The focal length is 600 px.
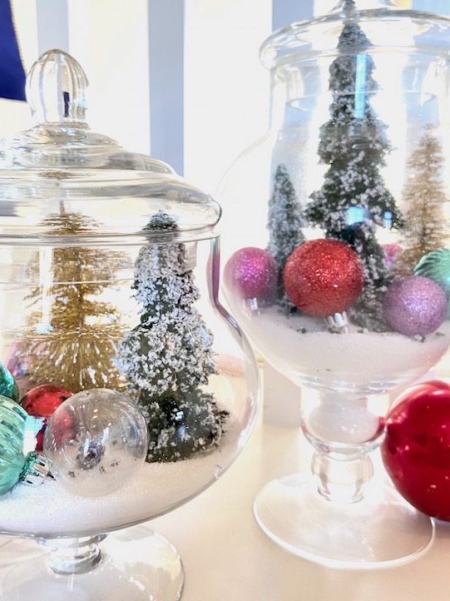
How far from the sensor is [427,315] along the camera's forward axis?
40 centimetres

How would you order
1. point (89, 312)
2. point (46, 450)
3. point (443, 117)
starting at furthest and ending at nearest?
1. point (443, 117)
2. point (89, 312)
3. point (46, 450)

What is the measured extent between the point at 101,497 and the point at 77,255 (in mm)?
135

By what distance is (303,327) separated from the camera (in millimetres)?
421

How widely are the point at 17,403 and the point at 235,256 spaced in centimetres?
22

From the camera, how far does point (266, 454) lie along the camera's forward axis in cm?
61

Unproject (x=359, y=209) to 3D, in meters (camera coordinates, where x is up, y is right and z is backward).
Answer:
(0.06, 0.09, -0.39)

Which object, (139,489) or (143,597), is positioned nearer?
(139,489)

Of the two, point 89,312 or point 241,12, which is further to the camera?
point 241,12

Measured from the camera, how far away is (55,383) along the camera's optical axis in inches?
13.1

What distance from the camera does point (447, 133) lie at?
1.44 ft

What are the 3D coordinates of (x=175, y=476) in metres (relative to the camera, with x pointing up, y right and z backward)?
(-0.10, -0.03, -0.32)

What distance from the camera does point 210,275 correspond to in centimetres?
40

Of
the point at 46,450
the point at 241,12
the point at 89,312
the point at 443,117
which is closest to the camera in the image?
the point at 46,450

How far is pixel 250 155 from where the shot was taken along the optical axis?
49cm

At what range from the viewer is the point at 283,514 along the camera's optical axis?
0.49m

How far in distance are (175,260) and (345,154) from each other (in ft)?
0.48

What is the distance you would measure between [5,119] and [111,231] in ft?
1.84

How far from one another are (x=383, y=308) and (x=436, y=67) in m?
0.18

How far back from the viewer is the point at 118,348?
331 mm

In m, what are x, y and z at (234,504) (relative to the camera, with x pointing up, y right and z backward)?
(-0.17, 0.01, -0.51)

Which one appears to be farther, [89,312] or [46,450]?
[89,312]

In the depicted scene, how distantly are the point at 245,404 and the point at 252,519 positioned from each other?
158 millimetres
